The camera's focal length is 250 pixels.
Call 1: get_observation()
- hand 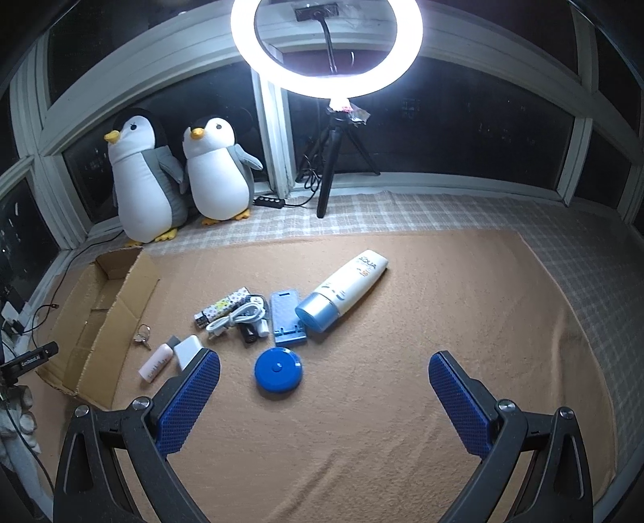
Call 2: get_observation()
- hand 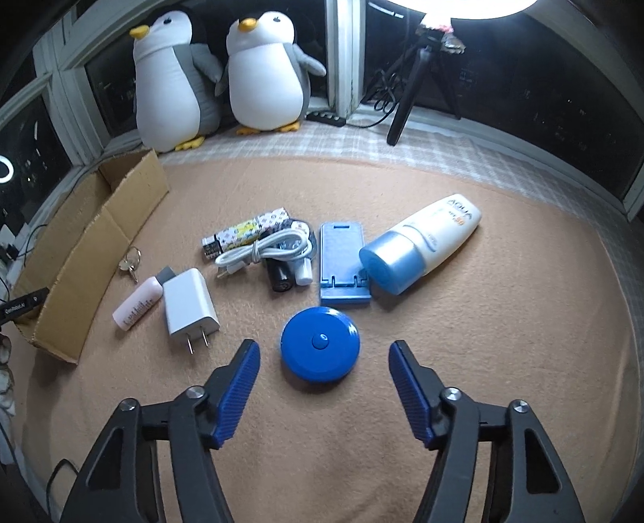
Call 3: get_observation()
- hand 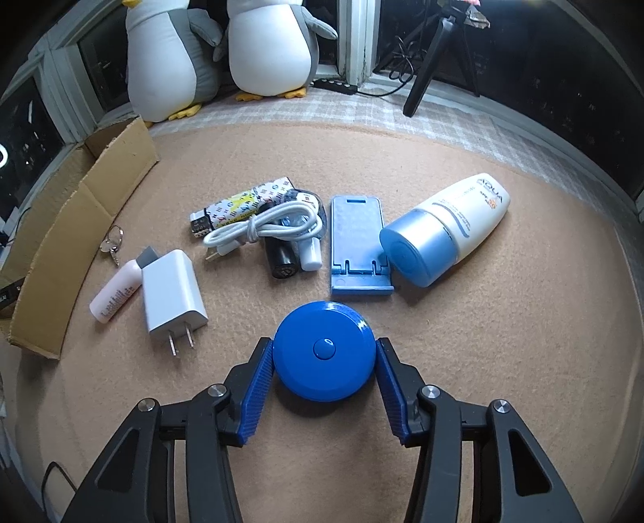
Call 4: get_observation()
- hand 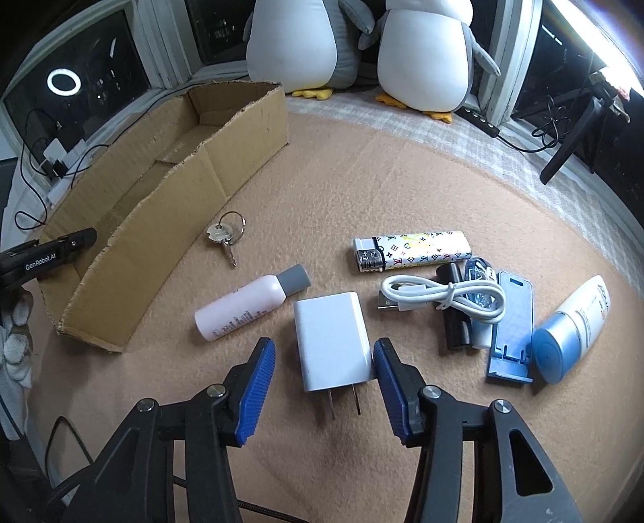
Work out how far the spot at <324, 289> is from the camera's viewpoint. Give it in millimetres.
~151 mm.

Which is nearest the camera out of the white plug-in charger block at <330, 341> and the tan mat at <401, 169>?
The white plug-in charger block.

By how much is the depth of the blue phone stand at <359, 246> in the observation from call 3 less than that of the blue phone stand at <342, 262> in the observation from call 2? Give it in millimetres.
36 mm.

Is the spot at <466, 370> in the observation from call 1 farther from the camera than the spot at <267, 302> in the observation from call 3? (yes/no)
Yes.

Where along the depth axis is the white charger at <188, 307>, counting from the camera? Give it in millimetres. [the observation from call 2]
~151 mm.

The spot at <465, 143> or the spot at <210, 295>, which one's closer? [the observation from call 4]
The spot at <210, 295>.

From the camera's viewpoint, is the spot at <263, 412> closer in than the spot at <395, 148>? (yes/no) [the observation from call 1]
Yes.

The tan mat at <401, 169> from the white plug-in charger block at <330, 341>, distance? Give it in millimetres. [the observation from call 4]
~163 mm.

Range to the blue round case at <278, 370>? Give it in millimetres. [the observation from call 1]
~232 mm.

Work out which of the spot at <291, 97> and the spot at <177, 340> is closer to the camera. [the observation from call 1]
The spot at <177, 340>.

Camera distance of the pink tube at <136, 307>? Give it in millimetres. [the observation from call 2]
~161 mm.

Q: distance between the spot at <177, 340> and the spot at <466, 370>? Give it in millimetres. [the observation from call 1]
~338 mm.

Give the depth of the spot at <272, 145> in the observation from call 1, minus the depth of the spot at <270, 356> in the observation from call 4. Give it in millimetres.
305 mm.

